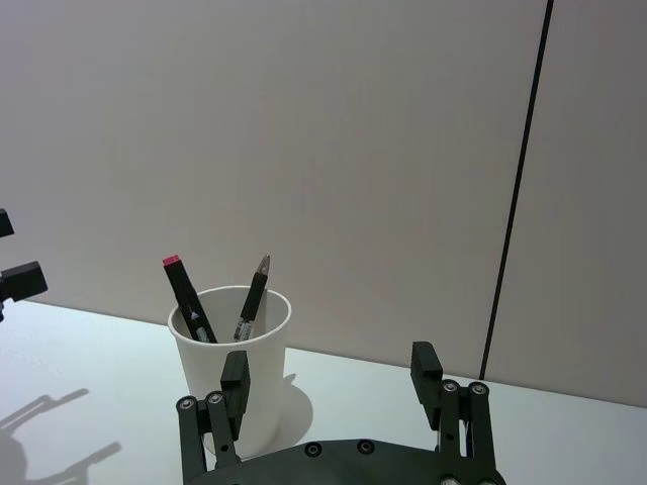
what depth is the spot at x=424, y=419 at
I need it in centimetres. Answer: roughly 34.8 cm
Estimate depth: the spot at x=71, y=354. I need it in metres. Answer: roughly 0.429 m
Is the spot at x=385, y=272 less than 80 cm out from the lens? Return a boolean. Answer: true
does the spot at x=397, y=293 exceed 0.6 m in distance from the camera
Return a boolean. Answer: false
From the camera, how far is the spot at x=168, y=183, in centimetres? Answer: roughly 42.2 cm
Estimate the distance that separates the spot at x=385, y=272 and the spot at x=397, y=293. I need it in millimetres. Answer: roughly 25 mm
